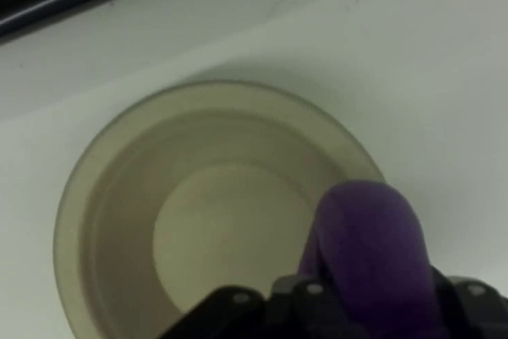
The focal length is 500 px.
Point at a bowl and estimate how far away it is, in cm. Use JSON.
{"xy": [203, 174], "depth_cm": 24.8}
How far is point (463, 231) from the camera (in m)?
0.24
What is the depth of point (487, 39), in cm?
22.9
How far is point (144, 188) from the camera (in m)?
0.24
